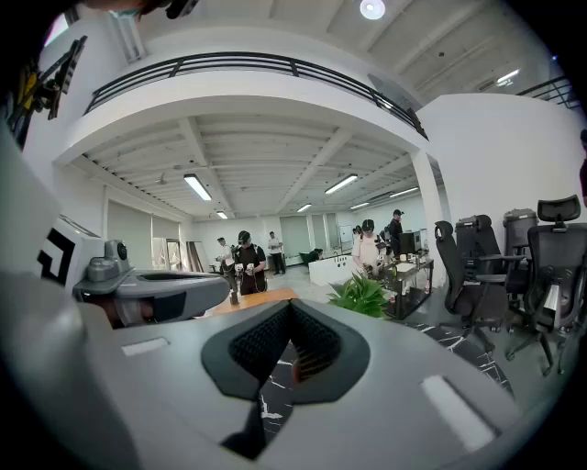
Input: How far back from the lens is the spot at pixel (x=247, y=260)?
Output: approximately 2.099 m
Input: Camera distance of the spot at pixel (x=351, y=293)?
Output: approximately 0.501 m
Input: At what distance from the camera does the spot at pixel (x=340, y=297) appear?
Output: approximately 0.515 m
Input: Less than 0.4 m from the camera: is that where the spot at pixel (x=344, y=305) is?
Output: no
